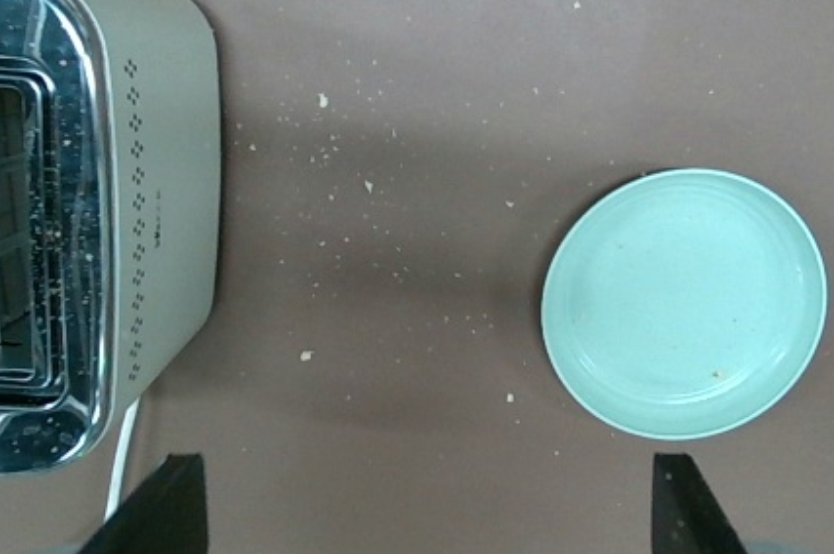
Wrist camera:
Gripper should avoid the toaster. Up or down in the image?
down
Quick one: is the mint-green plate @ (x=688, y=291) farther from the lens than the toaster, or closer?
farther
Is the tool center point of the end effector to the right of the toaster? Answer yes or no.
yes
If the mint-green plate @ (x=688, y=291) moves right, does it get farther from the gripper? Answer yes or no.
yes
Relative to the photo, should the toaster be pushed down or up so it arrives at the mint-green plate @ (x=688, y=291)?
down
